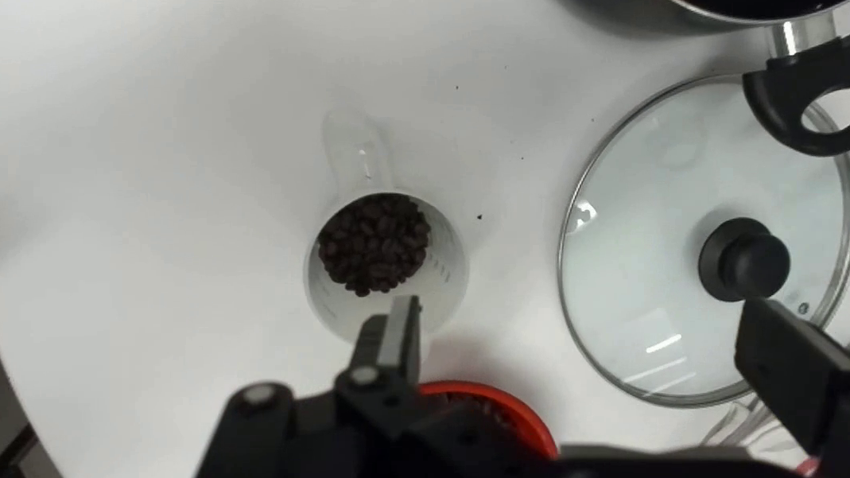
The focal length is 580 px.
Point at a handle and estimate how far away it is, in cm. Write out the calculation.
Location: (845, 64)
Edges: (812, 155), (821, 43)
Span in the image = sqrt((821 - 812)^2 + (155 - 43)^2) = 112 px
True span: about 6.1 cm
Distance = focal length * true span / span in the image = 580 * 6.1 / 112 = 31.6 cm
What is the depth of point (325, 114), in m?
0.347
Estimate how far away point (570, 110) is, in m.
0.387
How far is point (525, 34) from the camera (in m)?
0.367
